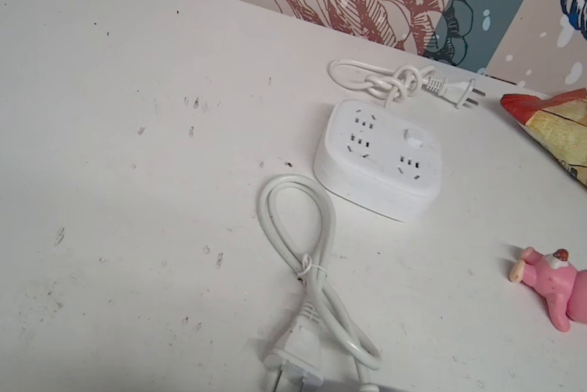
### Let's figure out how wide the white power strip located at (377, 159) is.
Around 9.6 centimeters.

